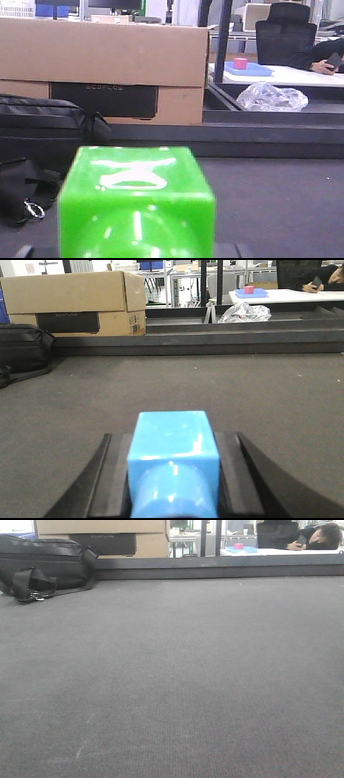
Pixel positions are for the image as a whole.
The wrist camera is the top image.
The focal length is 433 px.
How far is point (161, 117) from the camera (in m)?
0.970
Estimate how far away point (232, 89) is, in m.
1.835
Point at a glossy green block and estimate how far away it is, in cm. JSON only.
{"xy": [136, 212], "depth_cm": 8.3}
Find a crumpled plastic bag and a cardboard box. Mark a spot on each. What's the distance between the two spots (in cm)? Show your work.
Crumpled plastic bag: at (273, 95), depth ≈ 169.8 cm
Cardboard box: at (101, 64), depth ≈ 92.2 cm
Difference across the image ≈ 62.9 cm
Depth difference = 169.8 − 92.2 = 77.6 cm
Total distance = √(difference across the image² + depth difference²) = √(62.9² + 77.6²) = 99.9 cm
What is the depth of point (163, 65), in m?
0.936
